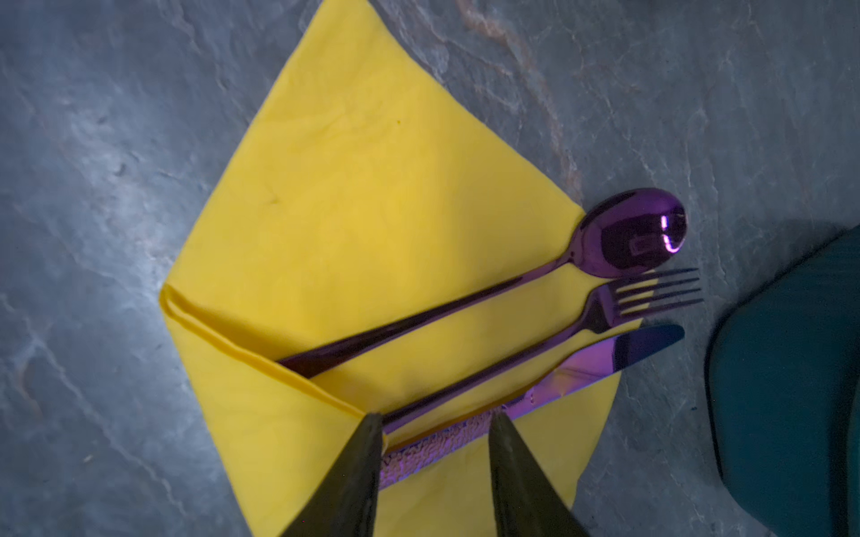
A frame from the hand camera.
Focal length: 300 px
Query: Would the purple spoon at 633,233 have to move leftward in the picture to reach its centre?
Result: yes
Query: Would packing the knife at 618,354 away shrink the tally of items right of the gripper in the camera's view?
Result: yes
